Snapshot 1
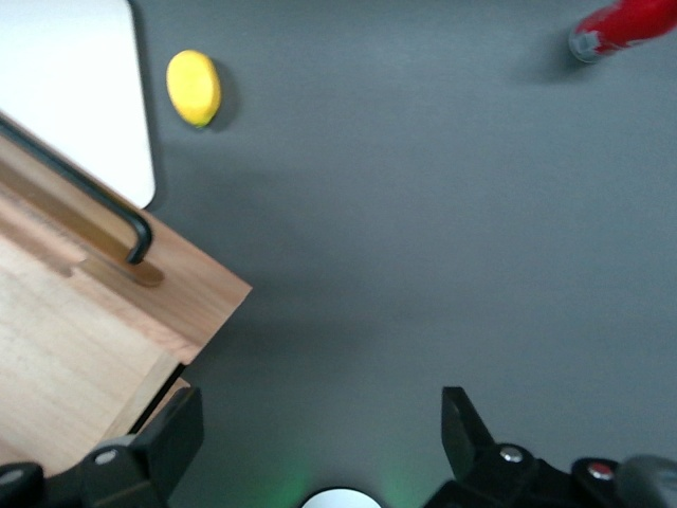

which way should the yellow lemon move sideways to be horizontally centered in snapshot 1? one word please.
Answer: right
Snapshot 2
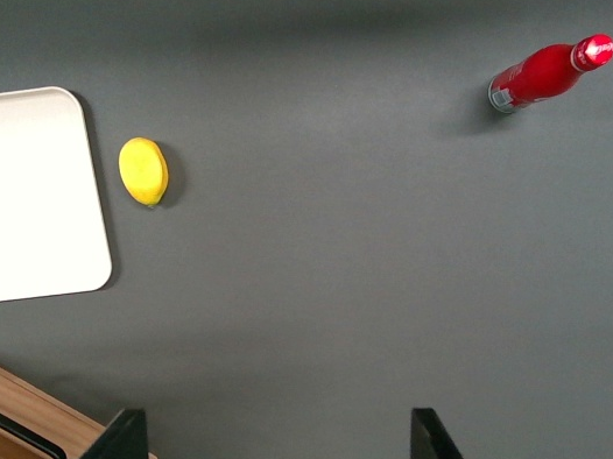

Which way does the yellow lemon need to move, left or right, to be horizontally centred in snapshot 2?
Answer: right
